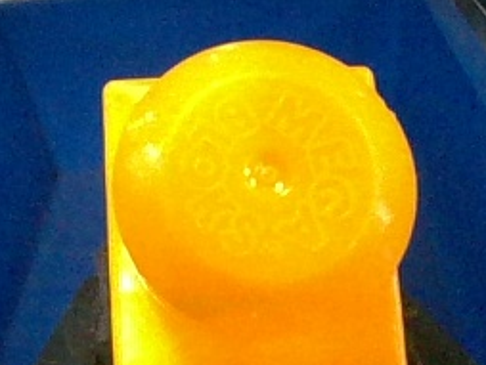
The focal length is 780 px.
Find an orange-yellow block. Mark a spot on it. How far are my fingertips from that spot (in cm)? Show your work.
Where the fingertips would meet: pixel (229, 310), depth: about 10.0 cm
Orange-yellow block: pixel (261, 176), depth: about 6.6 cm
Ahead = object depth - fingertip depth = 6.6 - 10.0 = -3.4 cm
Right of the fingertips: about 0.0 cm
Down from the fingertips: about -1.9 cm
Total distance = sqrt(ahead^2 + right^2 + down^2) = sqrt((-3.4)^2 + 0.0^2 + (-1.9)^2) = 3.9 cm
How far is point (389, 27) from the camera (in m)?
0.610
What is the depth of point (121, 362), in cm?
7.5
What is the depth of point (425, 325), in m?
0.077
